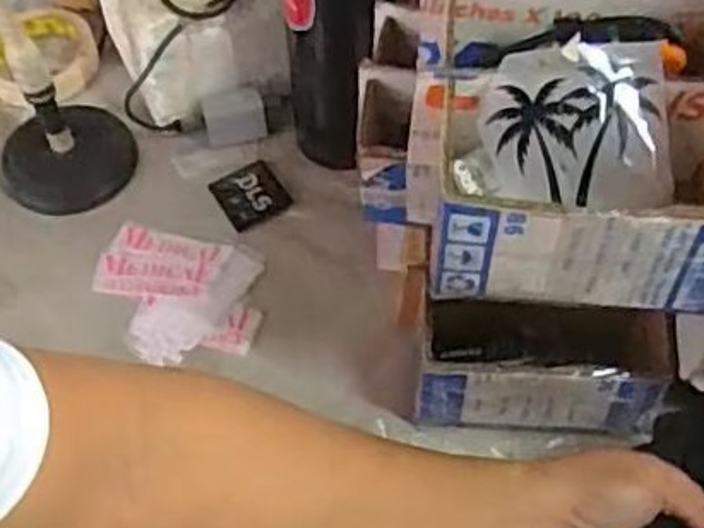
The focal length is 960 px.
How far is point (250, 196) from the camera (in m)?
0.76
